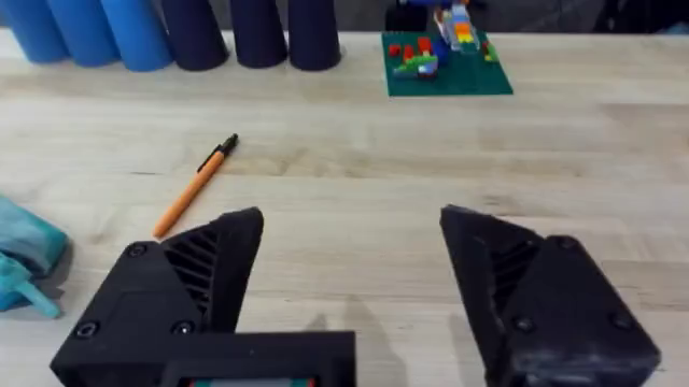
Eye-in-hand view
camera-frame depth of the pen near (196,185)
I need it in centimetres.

Approximately 39.6 centimetres.

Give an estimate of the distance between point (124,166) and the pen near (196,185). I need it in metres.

Somewhere around 0.097 metres.

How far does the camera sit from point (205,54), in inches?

Close to 21.1 inches.

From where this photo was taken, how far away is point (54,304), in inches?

The camera is 12.3 inches from point (54,304).

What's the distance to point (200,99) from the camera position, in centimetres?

It's about 50.6 centimetres away.

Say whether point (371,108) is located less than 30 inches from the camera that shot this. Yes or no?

yes

